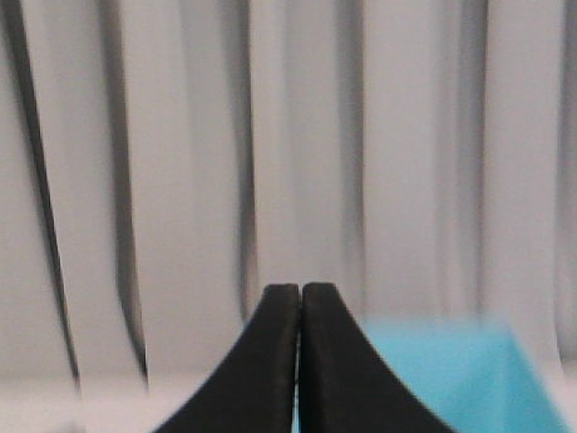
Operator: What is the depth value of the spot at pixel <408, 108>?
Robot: The camera is 60.2 centimeters from the spot at pixel <408, 108>.
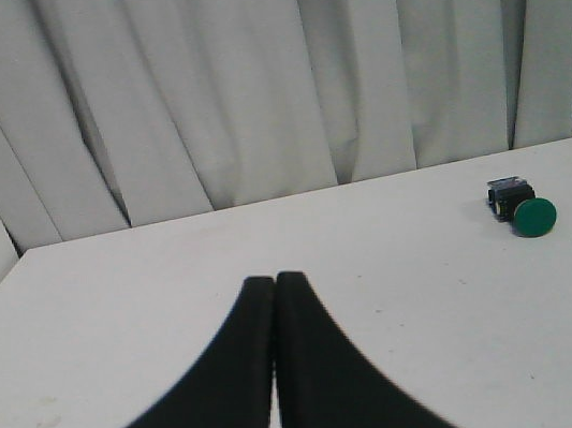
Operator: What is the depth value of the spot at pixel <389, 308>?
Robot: The camera is 47.2 centimeters from the spot at pixel <389, 308>.
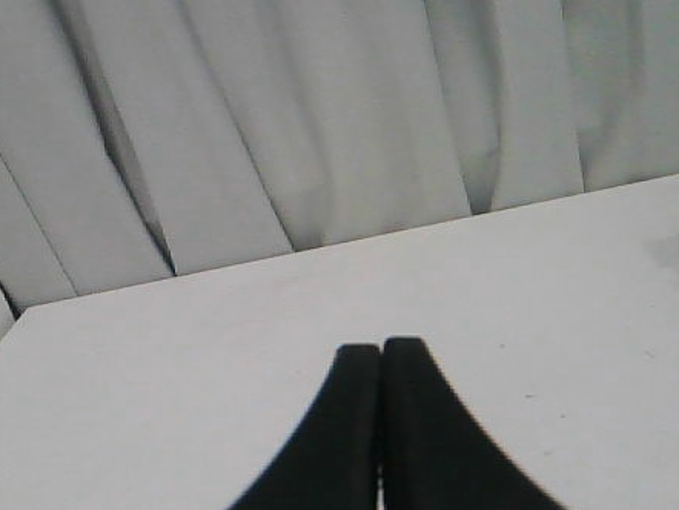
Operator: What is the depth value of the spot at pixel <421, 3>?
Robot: The camera is 58.8 centimeters from the spot at pixel <421, 3>.
